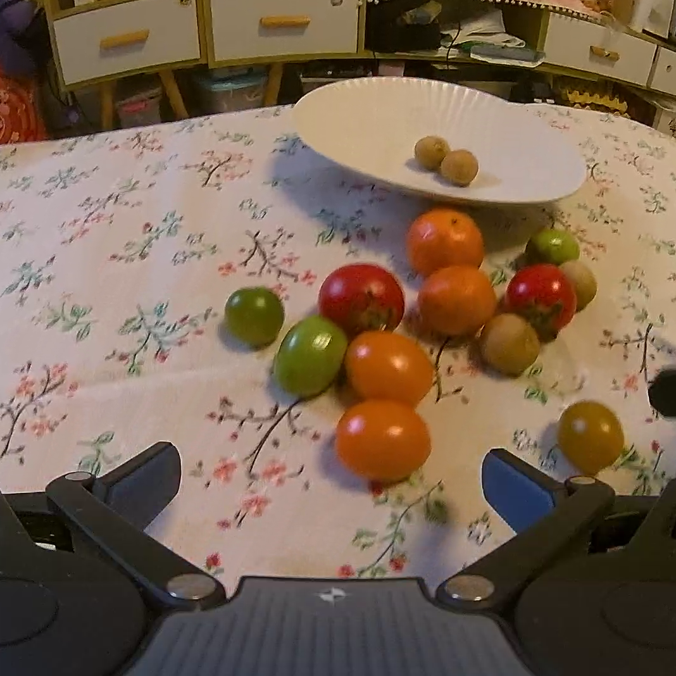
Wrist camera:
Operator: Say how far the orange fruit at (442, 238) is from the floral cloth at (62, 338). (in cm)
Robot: 20.5 cm or so.
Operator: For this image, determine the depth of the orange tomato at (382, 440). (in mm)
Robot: It's 165 mm away.
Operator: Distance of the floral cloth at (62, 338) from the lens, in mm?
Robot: 221 mm, roughly.
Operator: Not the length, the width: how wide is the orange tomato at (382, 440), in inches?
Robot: Approximately 1.4 in.
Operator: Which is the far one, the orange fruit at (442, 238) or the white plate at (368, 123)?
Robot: The white plate is deeper.
